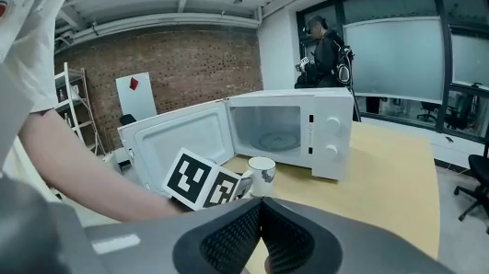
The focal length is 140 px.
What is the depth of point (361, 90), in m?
2.058
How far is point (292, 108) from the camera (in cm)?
44.0
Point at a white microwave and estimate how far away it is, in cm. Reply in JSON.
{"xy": [303, 127], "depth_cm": 41.3}
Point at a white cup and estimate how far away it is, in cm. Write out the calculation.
Position in the image: (261, 167)
Endpoints: (243, 174), (273, 179)
Size in the image = sqrt((273 - 243)^2 + (179 - 174)^2) = 30 px
Actual size ≈ 7.7 cm
Depth = focal length * actual size / size in the image = 140 * 7.7 / 30 = 35.9 cm
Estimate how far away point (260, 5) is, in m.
2.501
